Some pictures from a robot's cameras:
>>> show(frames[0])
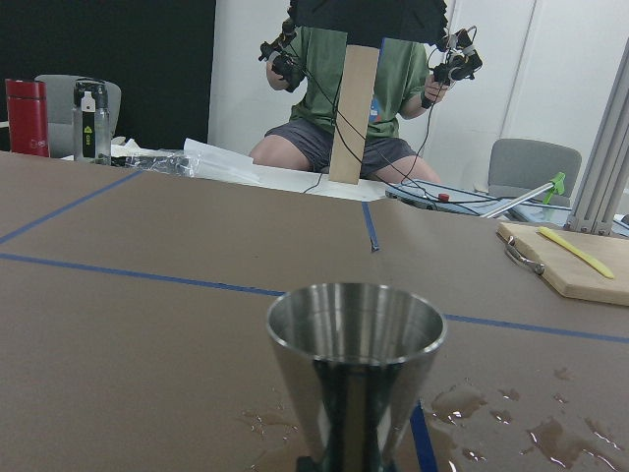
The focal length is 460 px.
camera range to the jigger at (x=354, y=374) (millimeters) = 162
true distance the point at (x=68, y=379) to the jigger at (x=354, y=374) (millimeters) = 224
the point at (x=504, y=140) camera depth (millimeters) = 2364
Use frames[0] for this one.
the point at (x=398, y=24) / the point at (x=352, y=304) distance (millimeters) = 1234
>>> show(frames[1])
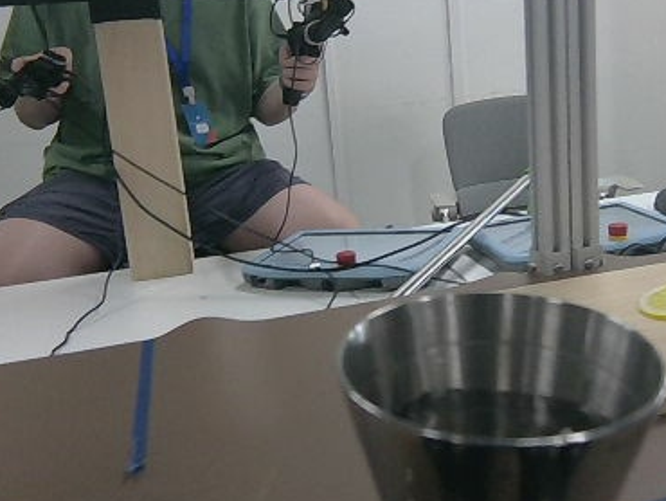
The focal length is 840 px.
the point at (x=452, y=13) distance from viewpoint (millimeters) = 2656
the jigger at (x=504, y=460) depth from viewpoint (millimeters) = 164
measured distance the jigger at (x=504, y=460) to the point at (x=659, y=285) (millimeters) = 582
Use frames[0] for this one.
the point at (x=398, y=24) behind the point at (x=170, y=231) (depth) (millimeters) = 700
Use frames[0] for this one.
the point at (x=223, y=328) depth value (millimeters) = 373
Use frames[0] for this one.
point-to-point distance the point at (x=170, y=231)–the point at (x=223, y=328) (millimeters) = 228
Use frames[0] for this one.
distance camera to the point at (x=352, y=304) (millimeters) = 214
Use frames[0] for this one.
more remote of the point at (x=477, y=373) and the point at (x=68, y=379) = point at (x=477, y=373)
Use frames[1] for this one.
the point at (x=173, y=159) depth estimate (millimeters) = 1321
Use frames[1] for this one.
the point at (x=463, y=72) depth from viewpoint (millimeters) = 2708
